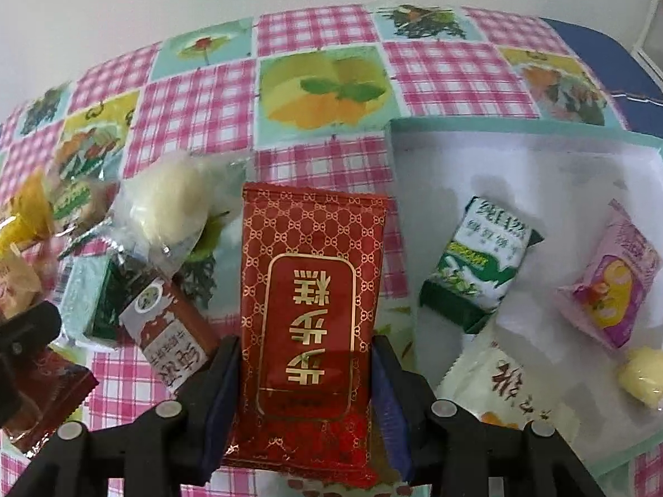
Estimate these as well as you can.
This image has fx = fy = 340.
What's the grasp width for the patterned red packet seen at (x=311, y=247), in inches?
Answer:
1.8 in.
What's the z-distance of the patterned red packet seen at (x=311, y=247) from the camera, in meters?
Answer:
0.128 m.
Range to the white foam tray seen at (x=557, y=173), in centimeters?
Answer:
20.4 cm.
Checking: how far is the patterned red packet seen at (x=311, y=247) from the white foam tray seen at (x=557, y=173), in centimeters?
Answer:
21.4 cm.
